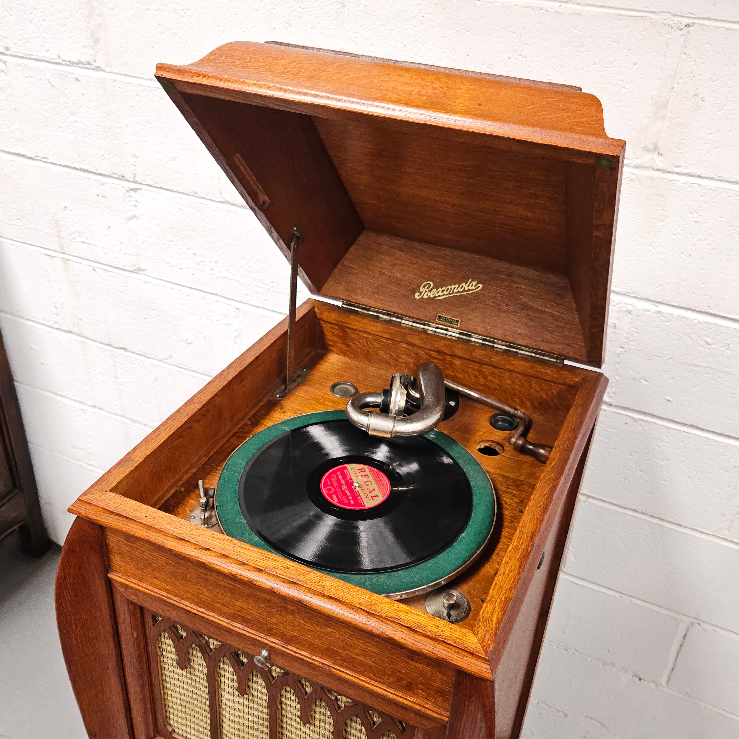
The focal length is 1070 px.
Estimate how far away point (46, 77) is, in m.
1.61
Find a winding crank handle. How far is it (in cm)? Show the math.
Location: (516, 413)
Opposite edges: (445, 380), (548, 457)
Span in pixels = sqrt((548 - 445)^2 + (457 - 380)^2) = 129 px
Actual span: about 15.1 cm
Distance = focal length * actual span / span in pixels = 1070 * 15.1 / 129 = 125.2 cm
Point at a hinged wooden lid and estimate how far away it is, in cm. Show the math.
Location: (422, 186)
Opposite edges: (156, 71), (607, 264)
Span in pixels = sqrt((607 - 156)^2 + (264 - 71)^2) = 491 px
Actual span: about 55.7 cm
Distance = focal length * actual span / span in pixels = 1070 * 55.7 / 491 = 121.4 cm
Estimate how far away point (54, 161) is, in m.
1.70
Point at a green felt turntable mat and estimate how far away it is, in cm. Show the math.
Location: (369, 579)
Opposite edges: (218, 480), (486, 539)
Span in pixels = sqrt((486 - 218)^2 + (539 - 480)^2) = 274 px
Actual span: about 28.5 cm
Distance = focal length * actual span / span in pixels = 1070 * 28.5 / 274 = 111.3 cm
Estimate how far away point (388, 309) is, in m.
1.37
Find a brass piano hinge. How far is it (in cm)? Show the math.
Location: (452, 334)
Opposite edges: (341, 305), (563, 363)
Span in pixels = sqrt((563 - 341)^2 + (363 - 305)^2) = 229 px
Actual span: about 28.6 cm
Distance = focal length * actual span / span in pixels = 1070 * 28.6 / 229 = 133.6 cm
